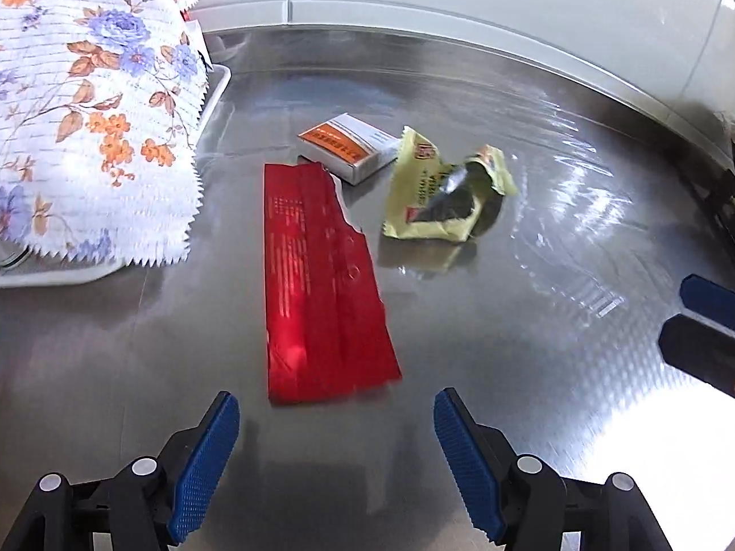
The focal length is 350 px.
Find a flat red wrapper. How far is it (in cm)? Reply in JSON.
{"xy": [325, 285], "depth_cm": 15.7}
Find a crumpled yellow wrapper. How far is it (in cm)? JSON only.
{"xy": [444, 189], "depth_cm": 16.4}
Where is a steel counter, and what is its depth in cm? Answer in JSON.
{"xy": [566, 331], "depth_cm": 16.7}
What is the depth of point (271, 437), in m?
0.134
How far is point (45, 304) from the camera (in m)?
0.155
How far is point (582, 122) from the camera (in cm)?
32.4
